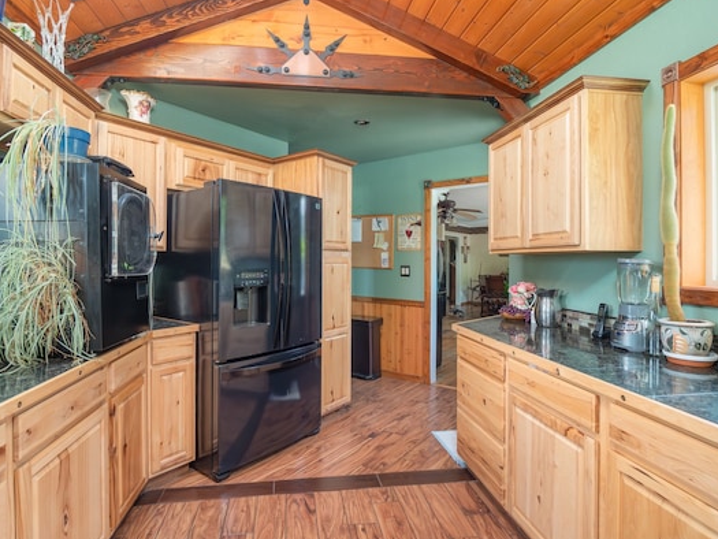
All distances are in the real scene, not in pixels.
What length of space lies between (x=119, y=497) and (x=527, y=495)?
1.79m

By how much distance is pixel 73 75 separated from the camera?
2174 millimetres

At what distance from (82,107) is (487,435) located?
2785 millimetres

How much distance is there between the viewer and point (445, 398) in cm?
364

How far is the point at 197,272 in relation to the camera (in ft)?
7.18

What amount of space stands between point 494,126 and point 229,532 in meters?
3.57

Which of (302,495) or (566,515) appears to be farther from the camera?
(302,495)

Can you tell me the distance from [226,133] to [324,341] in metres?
2.06

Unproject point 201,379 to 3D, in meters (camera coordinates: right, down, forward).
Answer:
(-0.95, 0.66, 2.18)

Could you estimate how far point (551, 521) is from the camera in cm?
152

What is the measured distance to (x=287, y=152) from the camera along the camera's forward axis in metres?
3.98

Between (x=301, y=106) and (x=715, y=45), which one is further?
(x=301, y=106)

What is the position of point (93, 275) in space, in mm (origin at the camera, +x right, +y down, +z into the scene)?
(-1048, 23, 1406)

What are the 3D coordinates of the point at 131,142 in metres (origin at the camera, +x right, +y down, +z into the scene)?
(-1.42, -0.79, 2.23)

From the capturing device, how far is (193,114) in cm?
303

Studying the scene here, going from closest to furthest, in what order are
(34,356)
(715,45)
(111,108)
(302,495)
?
1. (34,356)
2. (715,45)
3. (302,495)
4. (111,108)

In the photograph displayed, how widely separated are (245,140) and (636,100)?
2.93 metres

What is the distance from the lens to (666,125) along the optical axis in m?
1.66

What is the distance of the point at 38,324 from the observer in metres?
1.25

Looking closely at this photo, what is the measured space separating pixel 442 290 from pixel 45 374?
4127mm

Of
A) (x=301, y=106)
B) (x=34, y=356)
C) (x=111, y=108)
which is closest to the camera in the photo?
(x=34, y=356)

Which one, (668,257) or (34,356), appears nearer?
(34,356)

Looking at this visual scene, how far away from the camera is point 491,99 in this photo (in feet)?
8.85
